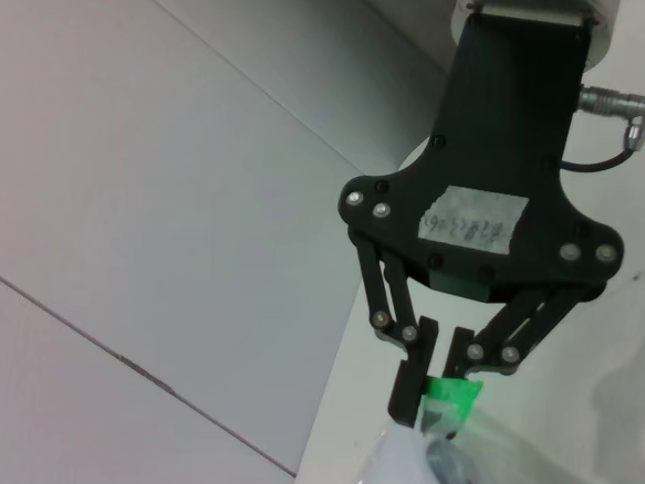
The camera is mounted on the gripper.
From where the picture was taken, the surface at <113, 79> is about 66 cm away.
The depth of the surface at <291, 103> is 84 cm.
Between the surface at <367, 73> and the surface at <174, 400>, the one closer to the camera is the surface at <174, 400>.
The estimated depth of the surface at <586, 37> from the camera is 23 cm.
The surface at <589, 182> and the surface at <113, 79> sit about 45 cm from each other.
